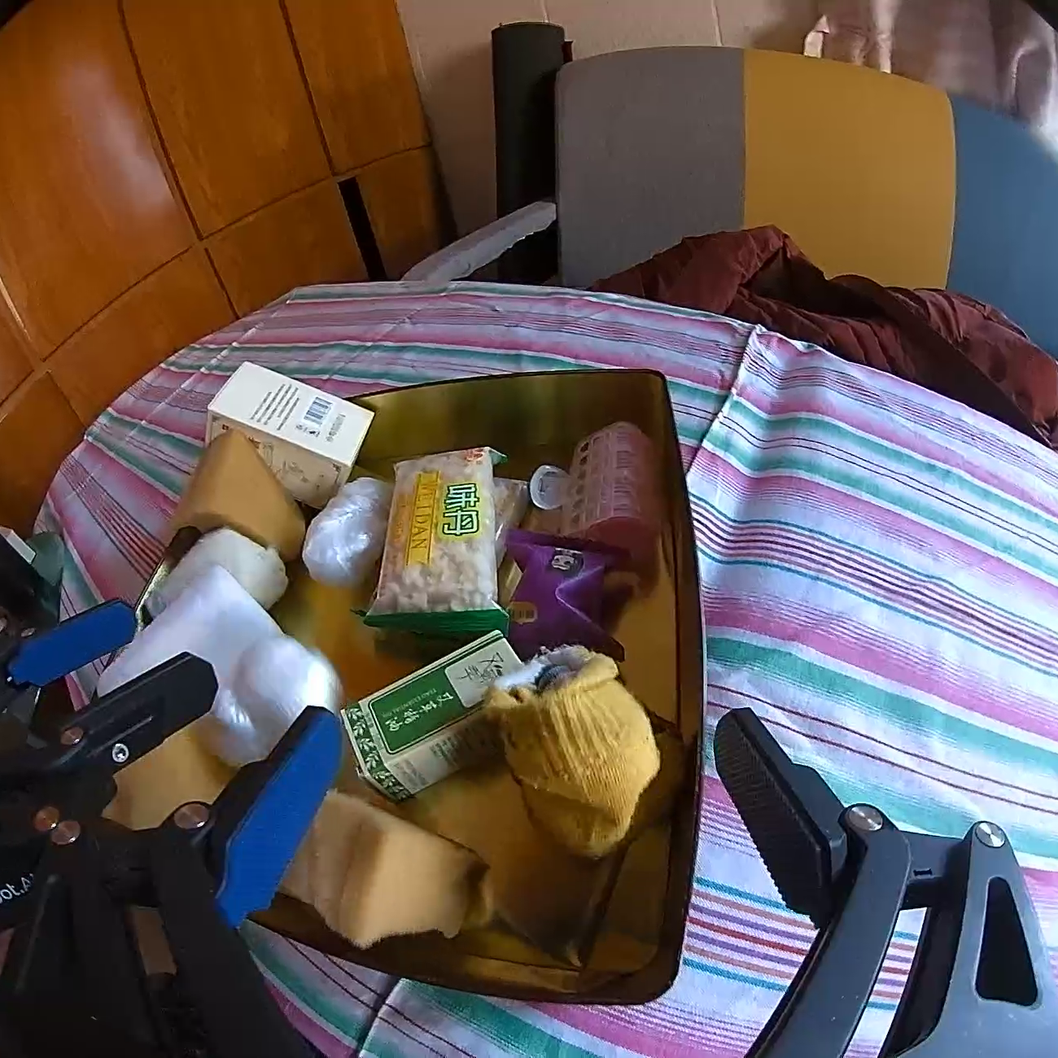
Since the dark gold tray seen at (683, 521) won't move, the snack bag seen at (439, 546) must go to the right in the image to meet it.
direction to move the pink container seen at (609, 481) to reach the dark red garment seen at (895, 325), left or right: right
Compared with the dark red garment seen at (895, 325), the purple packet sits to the left in the photo.
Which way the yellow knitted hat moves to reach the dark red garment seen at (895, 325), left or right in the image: right.
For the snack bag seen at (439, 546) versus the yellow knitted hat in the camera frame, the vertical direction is up.
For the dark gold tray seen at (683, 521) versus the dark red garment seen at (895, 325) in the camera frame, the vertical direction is down.
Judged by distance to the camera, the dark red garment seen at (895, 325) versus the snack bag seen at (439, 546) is farther.
